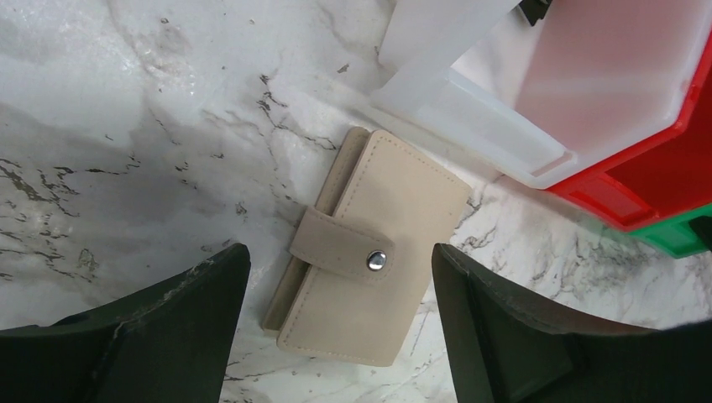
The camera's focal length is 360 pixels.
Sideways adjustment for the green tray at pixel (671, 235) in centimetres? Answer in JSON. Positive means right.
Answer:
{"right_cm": 25.5}
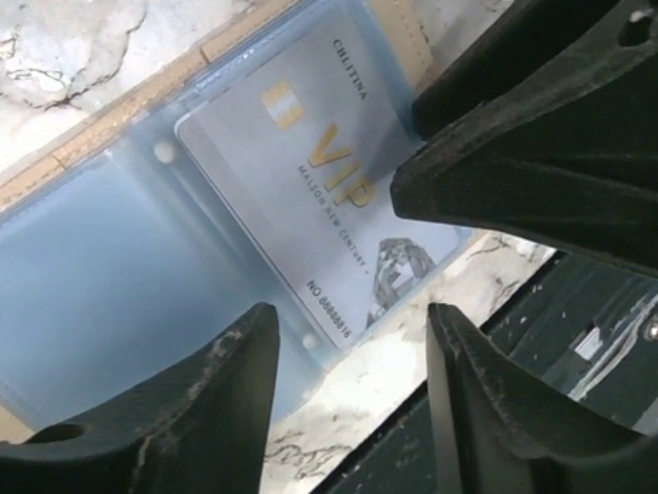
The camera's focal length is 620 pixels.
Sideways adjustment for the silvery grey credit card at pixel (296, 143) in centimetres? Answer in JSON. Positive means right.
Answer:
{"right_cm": -1.6}
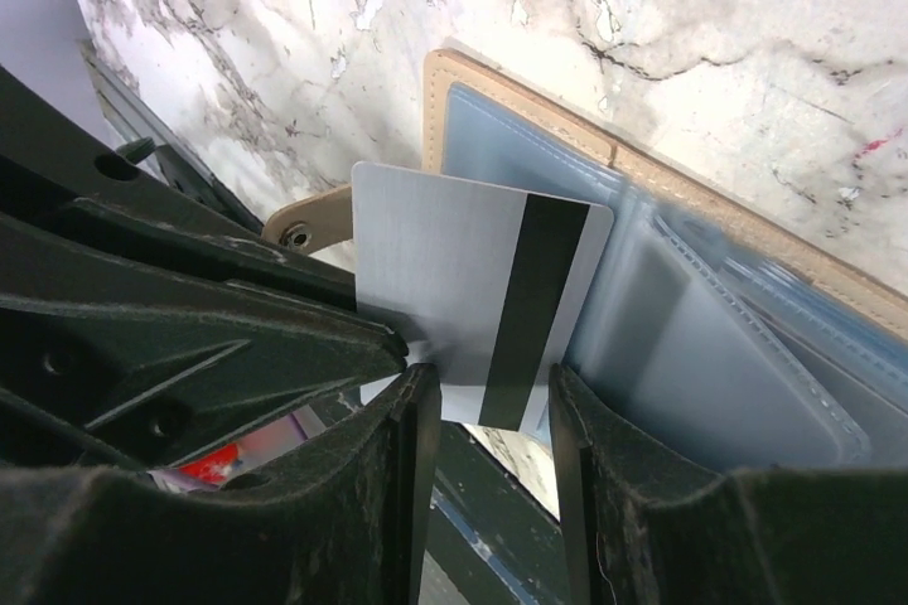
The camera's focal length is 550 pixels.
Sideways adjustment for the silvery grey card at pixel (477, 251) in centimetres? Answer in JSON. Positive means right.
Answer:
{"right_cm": -0.3}
